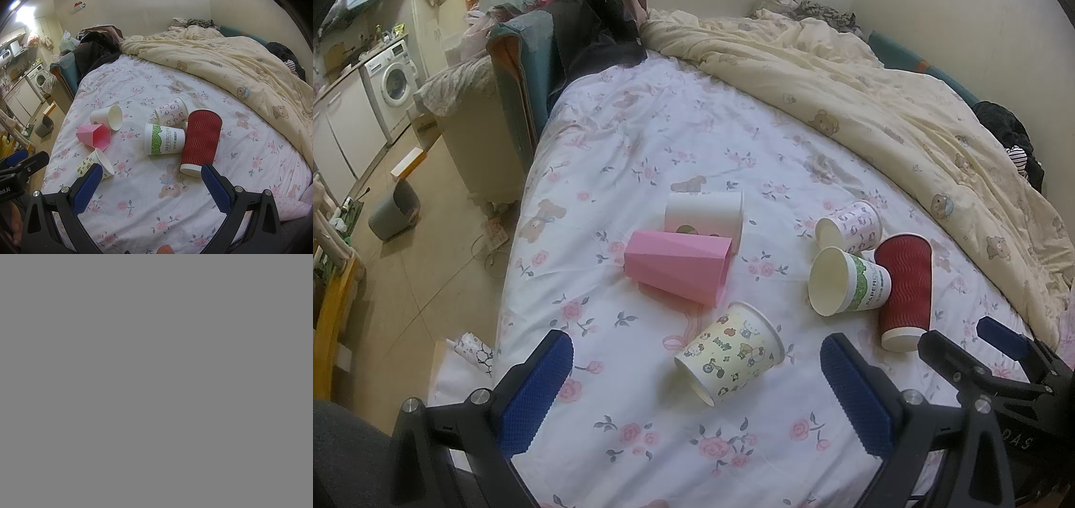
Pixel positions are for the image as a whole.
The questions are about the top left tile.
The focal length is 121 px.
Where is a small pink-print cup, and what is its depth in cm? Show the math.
Pixel: (172, 114)
Edges: (167, 103), (176, 123)
Apparent span = sqrt((176 - 167)^2 + (123 - 103)^2) = 22 px
Actual span: about 5.4 cm
Depth = focal length * actual span / apparent span = 121 * 5.4 / 22 = 29.7 cm
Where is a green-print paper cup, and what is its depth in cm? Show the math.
Pixel: (163, 141)
Edges: (143, 139), (185, 139)
Apparent span = 185 - 143 = 42 px
Actual span: about 8.4 cm
Depth = focal length * actual span / apparent span = 121 * 8.4 / 42 = 24.2 cm
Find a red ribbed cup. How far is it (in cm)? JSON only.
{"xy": [201, 141], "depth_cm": 21.9}
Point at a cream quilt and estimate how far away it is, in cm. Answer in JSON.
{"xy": [235, 64], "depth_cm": 39.1}
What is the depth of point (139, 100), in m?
0.41
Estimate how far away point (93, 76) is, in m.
0.58
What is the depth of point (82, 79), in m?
0.56
